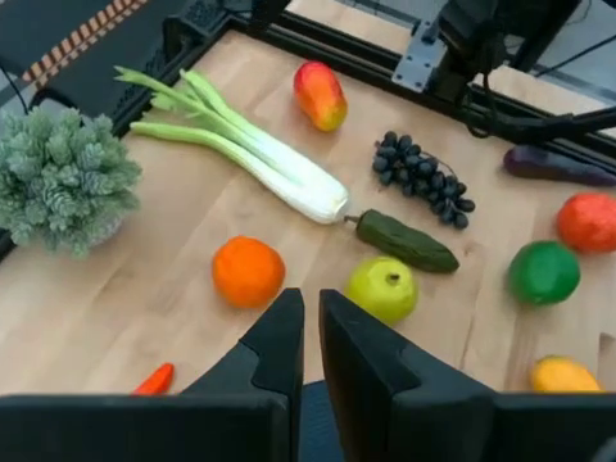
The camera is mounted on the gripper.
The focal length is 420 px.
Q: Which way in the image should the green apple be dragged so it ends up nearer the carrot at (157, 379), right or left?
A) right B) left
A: B
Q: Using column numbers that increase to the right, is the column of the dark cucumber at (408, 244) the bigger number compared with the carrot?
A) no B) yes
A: B
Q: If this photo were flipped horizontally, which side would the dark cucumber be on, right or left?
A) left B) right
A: A
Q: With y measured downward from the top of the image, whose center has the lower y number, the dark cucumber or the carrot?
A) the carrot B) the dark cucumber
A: B
